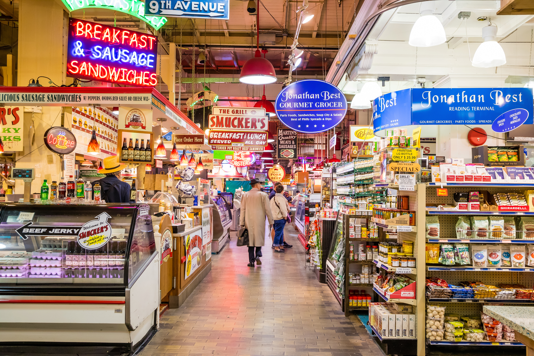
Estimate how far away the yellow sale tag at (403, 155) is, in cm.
415.2
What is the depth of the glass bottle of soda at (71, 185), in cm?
447.7
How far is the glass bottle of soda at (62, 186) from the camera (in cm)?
433.2
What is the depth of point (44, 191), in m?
4.273
